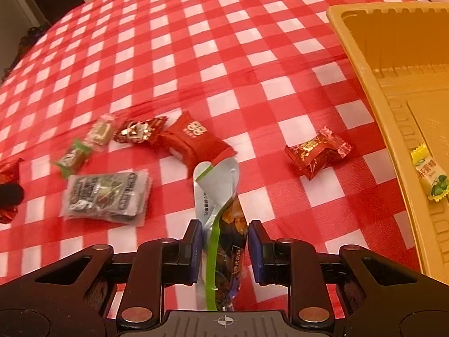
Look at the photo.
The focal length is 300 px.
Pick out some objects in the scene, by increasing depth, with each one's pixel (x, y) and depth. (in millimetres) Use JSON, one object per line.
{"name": "red snack packet", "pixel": [326, 148], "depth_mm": 218}
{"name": "clear grey snack packet", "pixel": [121, 198], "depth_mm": 230}
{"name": "red snack packet", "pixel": [187, 139], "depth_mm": 244}
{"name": "red snack packet", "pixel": [131, 131], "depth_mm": 280}

